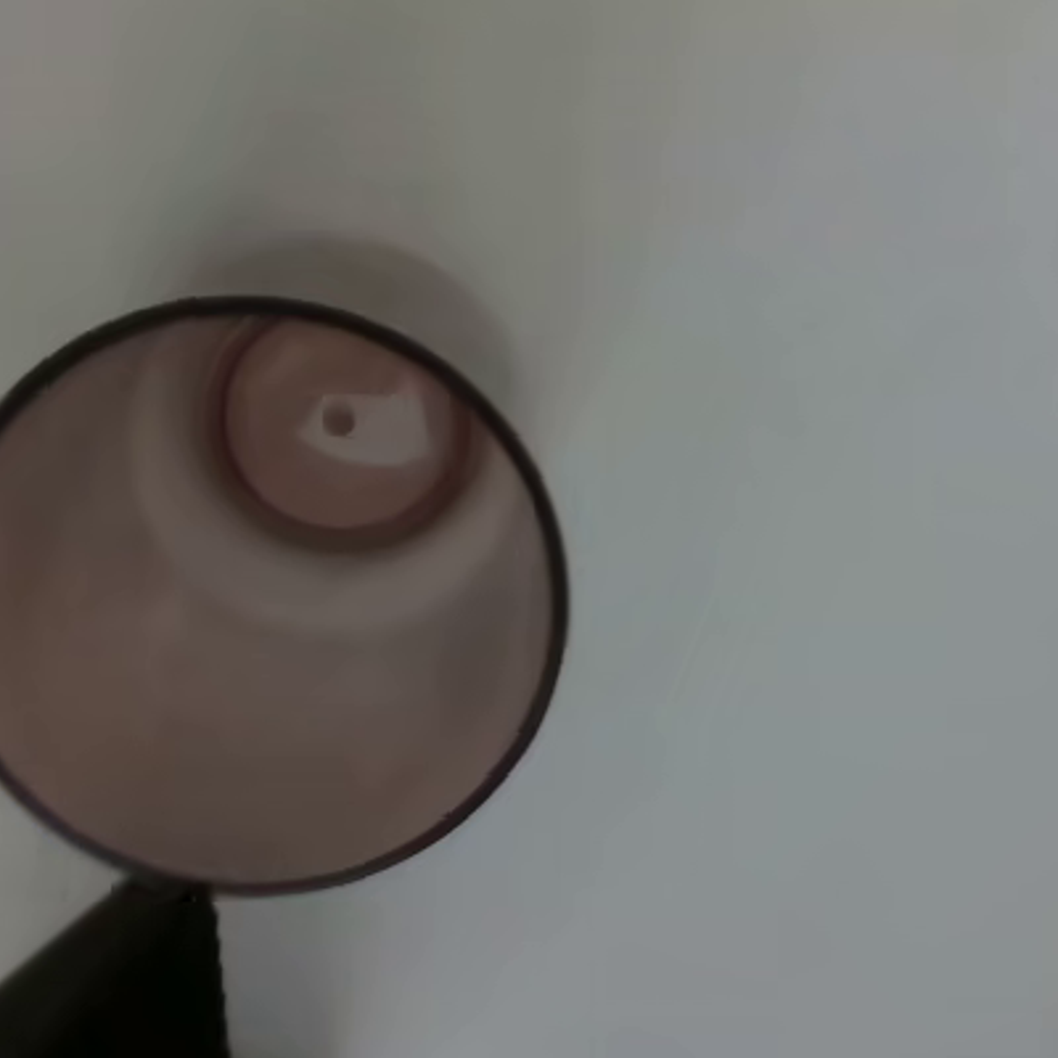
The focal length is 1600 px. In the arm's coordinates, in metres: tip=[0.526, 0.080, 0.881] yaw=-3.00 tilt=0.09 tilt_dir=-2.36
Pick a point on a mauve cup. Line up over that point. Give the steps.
Mauve cup: pixel (252, 562)
Where the gripper would land: (578, 393)
Error right in the image ≈ -0.055 m
Error up in the image ≈ -0.025 m
Image right, in the arm's axes = (cos(yaw), sin(yaw)) = (cos(-3.00), sin(-3.00)) = (-0.990, -0.141)
Image up, in the arm's axes = (-sin(yaw), cos(yaw)) = (0.141, -0.990)
Move = error right * image right + error up * image up = -0.055 * (-0.990, -0.141) + (-0.025) * (0.141, -0.990) = (0.051, 0.033) m
New position = tip + move = (0.526, 0.080) + (0.051, 0.033) = (0.577, 0.113) m
Distance to move = sqrt(0.051^2 + 0.033^2) = 0.061 m
Already lined up (within 0.02 m)? 0.061 >= 0.02, so no
